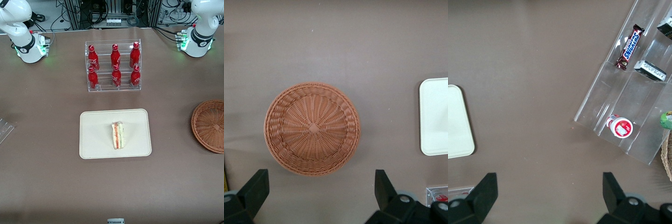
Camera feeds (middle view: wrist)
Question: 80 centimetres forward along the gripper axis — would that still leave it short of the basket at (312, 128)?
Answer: No

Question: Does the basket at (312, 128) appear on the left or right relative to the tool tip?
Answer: For the basket at (312, 128), it's left.

